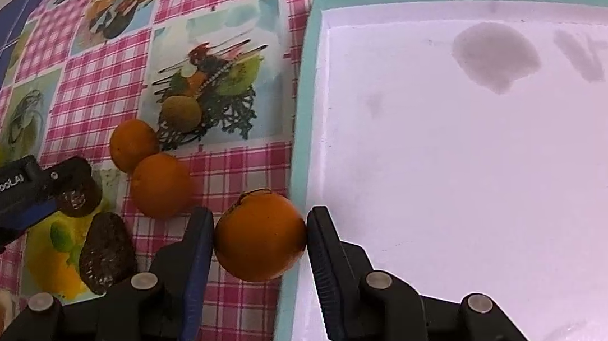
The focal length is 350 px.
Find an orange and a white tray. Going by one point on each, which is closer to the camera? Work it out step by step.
Orange: at (259, 234), depth ~ 11.6 cm
White tray: at (505, 141), depth ~ 14.7 cm
Depths: 11.6 < 14.7
Closer to the camera: orange
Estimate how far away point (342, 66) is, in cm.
20.2
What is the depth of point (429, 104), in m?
0.172
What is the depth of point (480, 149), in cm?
15.1
